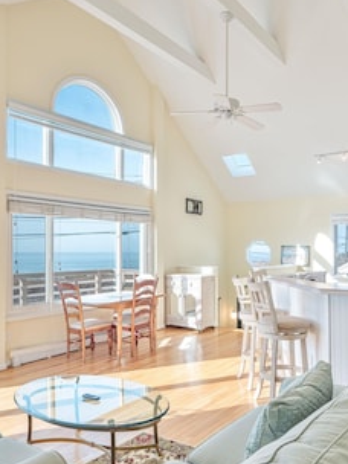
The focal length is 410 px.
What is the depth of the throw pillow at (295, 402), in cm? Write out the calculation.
Edges: (245, 447), (333, 381)
Actual size: about 34.7 cm
Size in pixels = sqrt((333 - 245)^2 + (447 - 381)^2) = 110 px
Distance from the camera = focal length * actual size / size in pixels = 410 * 34.7 / 110 = 129.3 cm
